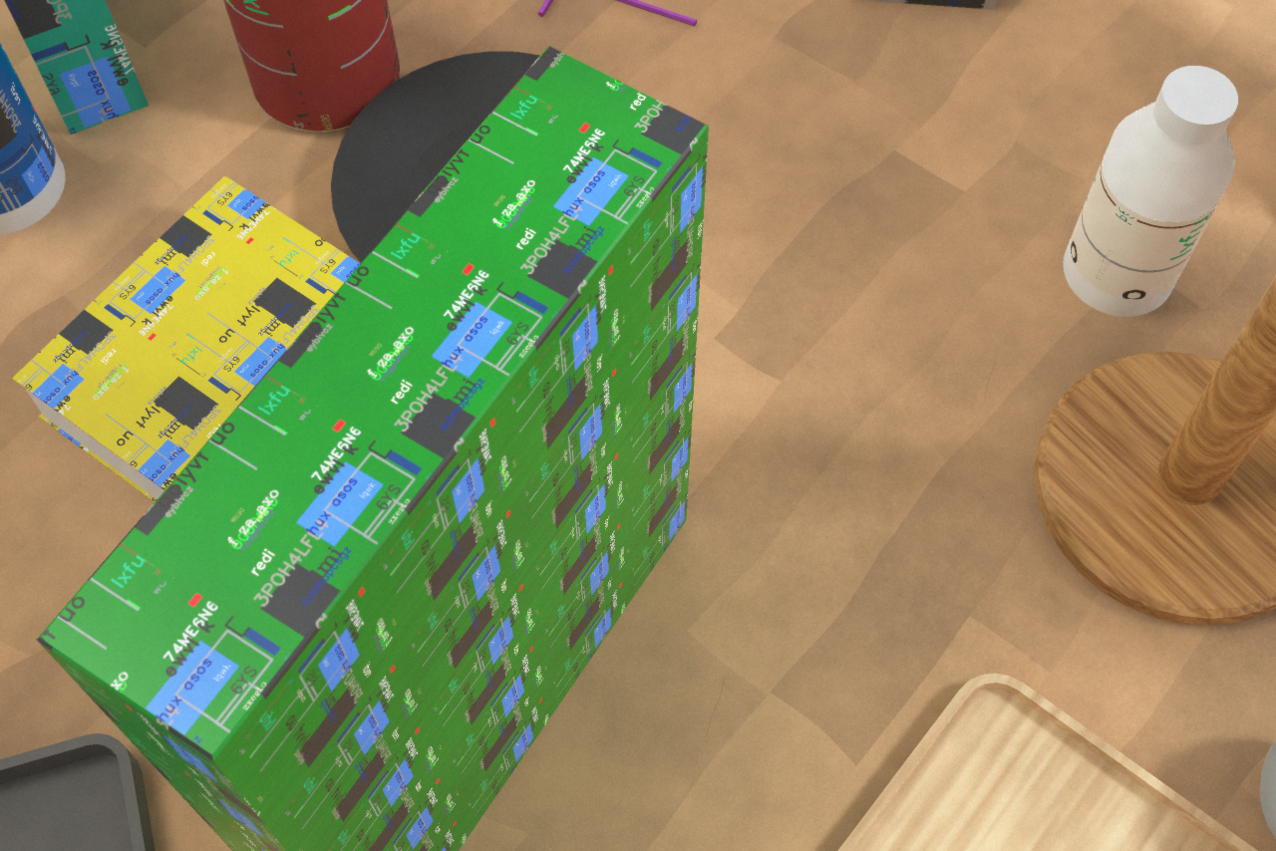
viewer distance to the box at pixel (424, 493) = 0.411 meters
Euclidean distance the bottle at pixel (1153, 195) to the surface at (191, 143) = 0.452 meters
est. distance the surface at (385, 18) to the box at pixel (424, 493) = 0.422 meters
the bottle at pixel (1153, 195) distance to camera = 0.674 meters
the surface at (352, 203) depth (from camera) = 0.764 meters
camera range to the surface at (575, 465) = 0.516 meters
